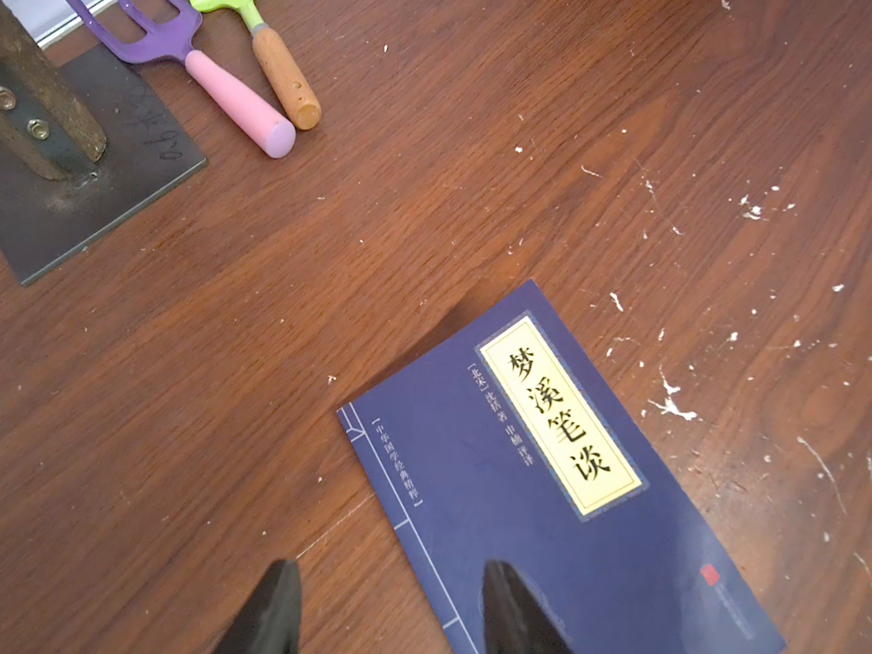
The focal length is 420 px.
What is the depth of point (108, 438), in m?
0.25
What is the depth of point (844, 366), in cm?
25.4
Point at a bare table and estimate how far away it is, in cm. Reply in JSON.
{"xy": [182, 377], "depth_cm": 25.8}
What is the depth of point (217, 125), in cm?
31.5
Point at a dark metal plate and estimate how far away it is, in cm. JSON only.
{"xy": [116, 201], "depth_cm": 29.3}
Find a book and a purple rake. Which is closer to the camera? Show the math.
Book: pixel (442, 476), depth ≈ 23.0 cm
Purple rake: pixel (154, 31), depth ≈ 33.6 cm
Compare the depths: 23.0 < 33.6
Closer: book
